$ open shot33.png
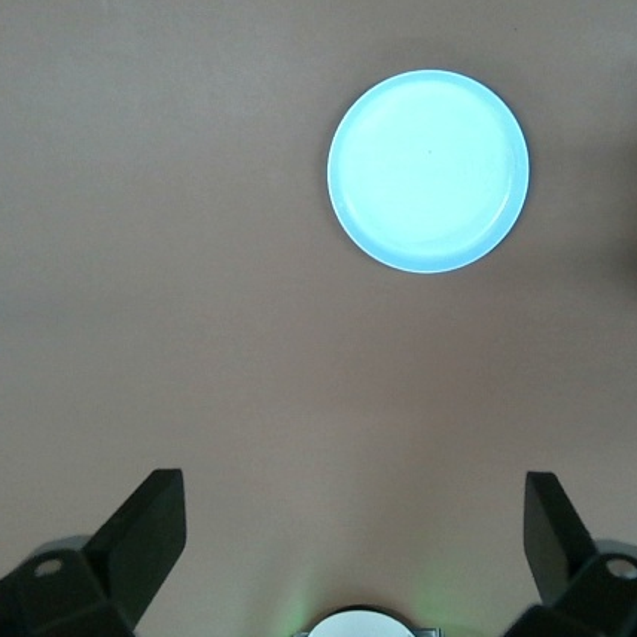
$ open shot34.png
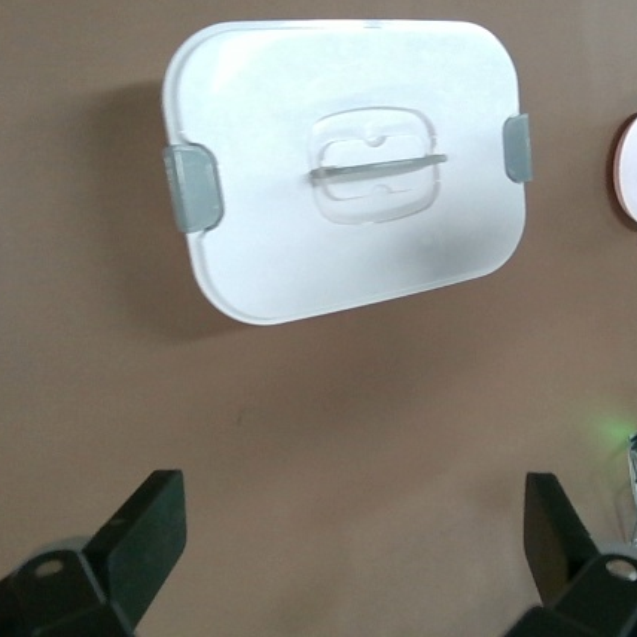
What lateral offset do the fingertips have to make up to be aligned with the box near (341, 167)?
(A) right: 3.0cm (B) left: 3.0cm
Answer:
B
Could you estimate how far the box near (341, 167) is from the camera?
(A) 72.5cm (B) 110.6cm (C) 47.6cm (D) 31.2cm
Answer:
C
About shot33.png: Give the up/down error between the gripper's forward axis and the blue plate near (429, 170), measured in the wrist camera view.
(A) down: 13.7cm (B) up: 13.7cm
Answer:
B
